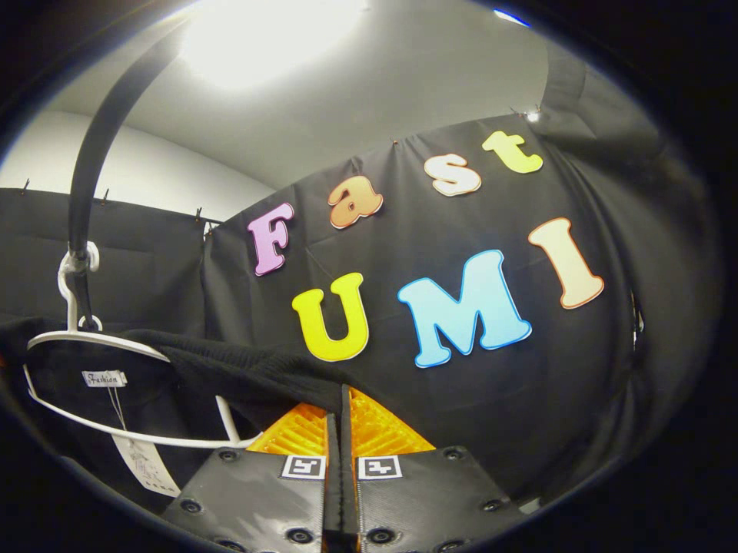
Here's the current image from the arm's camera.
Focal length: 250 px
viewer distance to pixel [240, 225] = 114.3 centimetres.
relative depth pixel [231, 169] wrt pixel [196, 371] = 229.1 centimetres.
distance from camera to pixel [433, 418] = 57.3 centimetres.
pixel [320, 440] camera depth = 8.0 centimetres.
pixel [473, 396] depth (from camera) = 55.5 centimetres.
